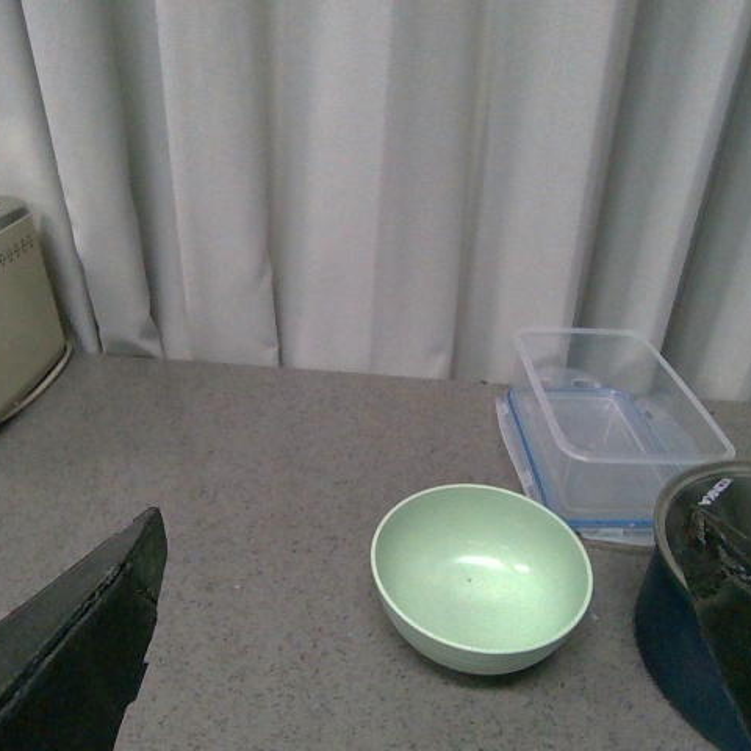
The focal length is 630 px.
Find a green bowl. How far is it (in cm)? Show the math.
Location: (482, 574)
Endpoints: (404, 500), (554, 650)
Size in pixels = √((554 − 404)² + (650 − 500)²) = 212 px
Real size ≈ 13.3 cm
Depth = focal length × real size / size in pixels = 630 × 13.3 / 212 = 39.5 cm
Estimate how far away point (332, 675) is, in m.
0.378
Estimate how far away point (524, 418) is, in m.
0.564
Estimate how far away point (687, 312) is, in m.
0.645
